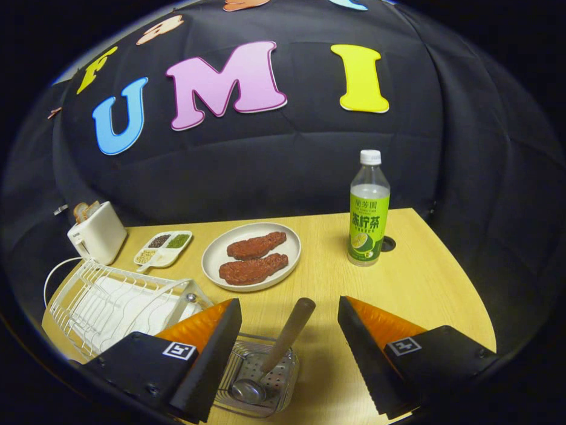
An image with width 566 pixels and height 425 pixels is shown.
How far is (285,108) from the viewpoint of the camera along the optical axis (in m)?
0.462

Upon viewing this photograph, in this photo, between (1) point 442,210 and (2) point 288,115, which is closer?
(2) point 288,115

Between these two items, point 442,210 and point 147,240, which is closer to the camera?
point 147,240

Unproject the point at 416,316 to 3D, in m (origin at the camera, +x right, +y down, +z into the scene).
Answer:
(0.170, 0.151, 0.176)

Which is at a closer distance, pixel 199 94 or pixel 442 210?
pixel 199 94

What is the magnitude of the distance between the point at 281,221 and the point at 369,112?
0.433m

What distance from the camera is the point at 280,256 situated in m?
0.323

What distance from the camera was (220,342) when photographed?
8.1 centimetres

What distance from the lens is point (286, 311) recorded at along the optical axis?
239mm

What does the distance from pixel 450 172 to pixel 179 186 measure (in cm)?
92.0

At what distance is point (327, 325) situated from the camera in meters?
0.205

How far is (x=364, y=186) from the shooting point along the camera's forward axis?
238 millimetres

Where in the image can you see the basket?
(286, 389)

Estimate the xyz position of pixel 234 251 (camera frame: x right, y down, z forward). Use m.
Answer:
(-0.093, 0.084, 0.360)

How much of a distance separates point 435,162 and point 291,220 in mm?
559

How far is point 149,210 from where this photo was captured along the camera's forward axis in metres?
0.616

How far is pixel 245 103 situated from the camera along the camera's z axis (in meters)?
0.455

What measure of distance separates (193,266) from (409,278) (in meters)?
0.398
